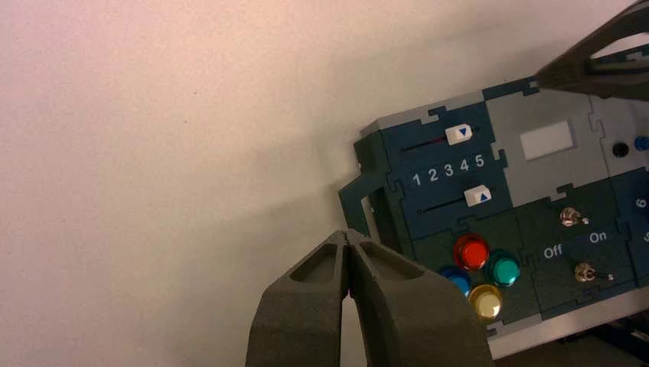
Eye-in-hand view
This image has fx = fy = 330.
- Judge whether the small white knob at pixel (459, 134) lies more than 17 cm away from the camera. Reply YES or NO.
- YES
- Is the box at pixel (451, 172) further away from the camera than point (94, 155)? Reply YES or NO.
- NO
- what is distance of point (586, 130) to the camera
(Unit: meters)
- around 0.304 m
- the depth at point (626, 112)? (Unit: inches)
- around 12.1 in
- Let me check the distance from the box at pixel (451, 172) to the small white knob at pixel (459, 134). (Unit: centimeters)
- around 3.5 cm
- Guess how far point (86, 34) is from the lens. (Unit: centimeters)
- around 34.3 cm
